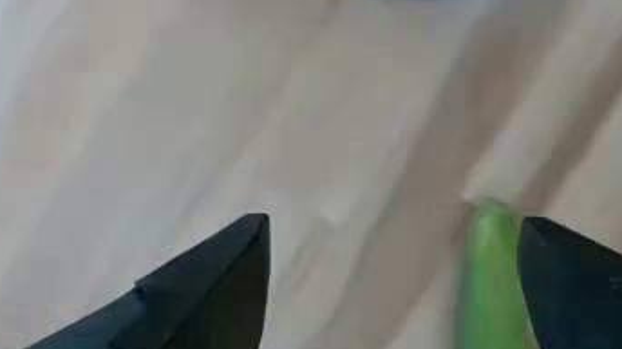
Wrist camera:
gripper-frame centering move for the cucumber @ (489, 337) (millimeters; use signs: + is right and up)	[54, -125]
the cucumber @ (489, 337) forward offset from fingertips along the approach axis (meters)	0.13
